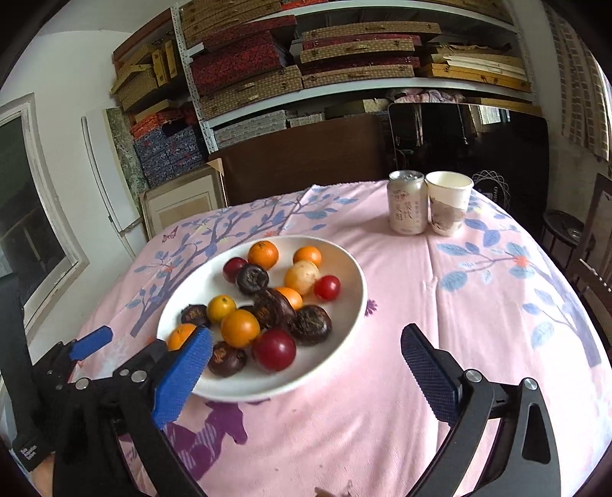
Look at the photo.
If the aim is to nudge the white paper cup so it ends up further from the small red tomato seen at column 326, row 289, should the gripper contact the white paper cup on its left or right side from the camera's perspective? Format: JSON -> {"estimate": "left"}
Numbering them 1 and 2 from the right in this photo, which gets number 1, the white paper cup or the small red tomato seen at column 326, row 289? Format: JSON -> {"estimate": "the white paper cup"}
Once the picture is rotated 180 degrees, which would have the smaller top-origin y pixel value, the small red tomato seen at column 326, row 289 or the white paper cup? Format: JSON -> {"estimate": "the small red tomato"}
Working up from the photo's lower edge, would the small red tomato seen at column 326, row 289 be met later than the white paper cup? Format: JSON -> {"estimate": "no"}
